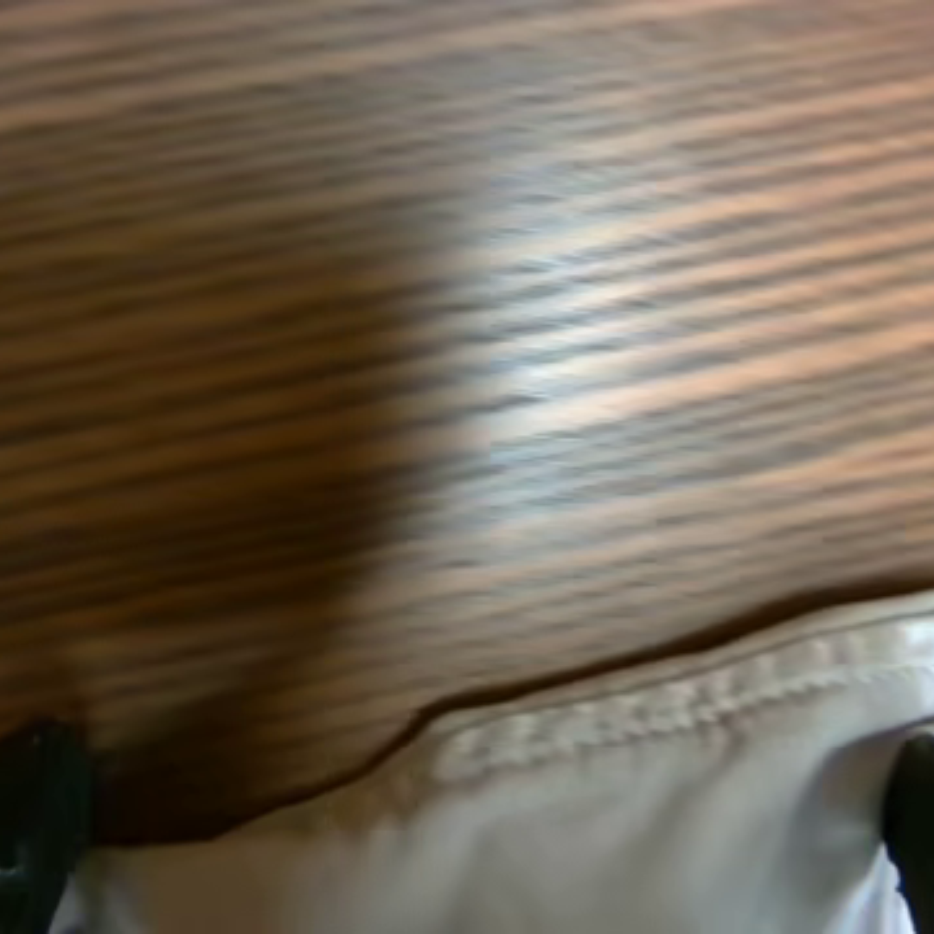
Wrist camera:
The cloth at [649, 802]: lateral and vertical shift needed to align the TCP? Answer in a sentence.
Answer:
Correction is 0.8 in right and 0.4 in down.
Camera distance of the cloth? Answer in a sentence.
Answer:
It's roughly 4.1 in from the lens.
